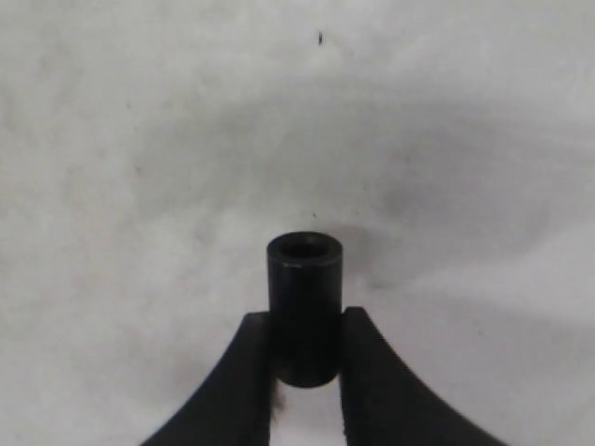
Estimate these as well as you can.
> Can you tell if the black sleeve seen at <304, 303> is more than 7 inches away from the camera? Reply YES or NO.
NO.
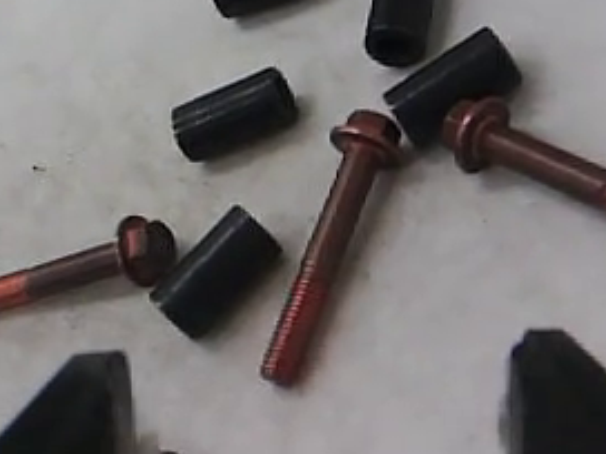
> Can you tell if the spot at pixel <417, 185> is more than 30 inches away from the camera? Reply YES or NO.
NO.
